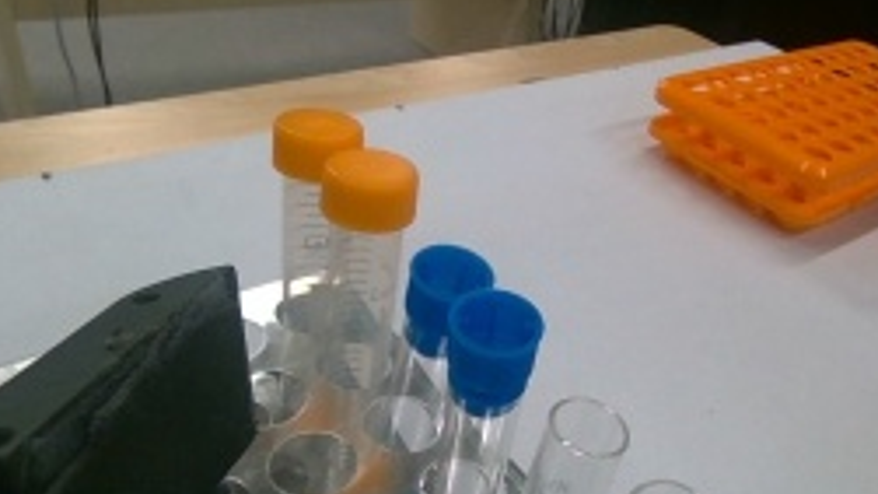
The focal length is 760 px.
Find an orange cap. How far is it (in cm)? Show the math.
Location: (313, 131)
Opposite edges: (274, 145), (362, 145)
Apparent span = 362 - 274 = 88 px
True span ≈ 2.0 cm
Depth = focal length · true span / apparent span = 760 · 2.0 / 88 = 17.3 cm
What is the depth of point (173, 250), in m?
0.333
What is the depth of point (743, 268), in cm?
39.6
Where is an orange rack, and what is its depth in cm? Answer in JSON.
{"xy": [809, 127], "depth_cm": 44.1}
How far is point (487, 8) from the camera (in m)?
2.023
